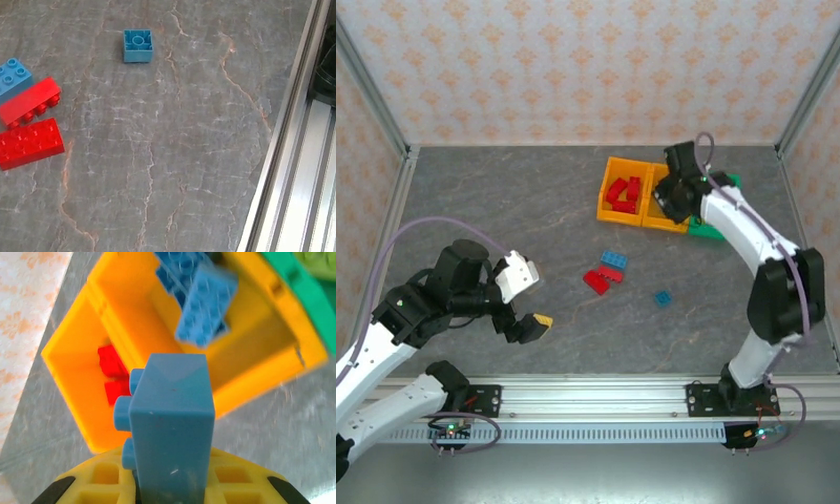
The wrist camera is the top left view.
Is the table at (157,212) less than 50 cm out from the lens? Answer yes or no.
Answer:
yes
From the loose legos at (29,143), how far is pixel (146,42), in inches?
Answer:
7.1 in
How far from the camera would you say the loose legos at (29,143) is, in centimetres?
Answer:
32.3 cm
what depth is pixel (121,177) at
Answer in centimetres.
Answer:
34.3 cm
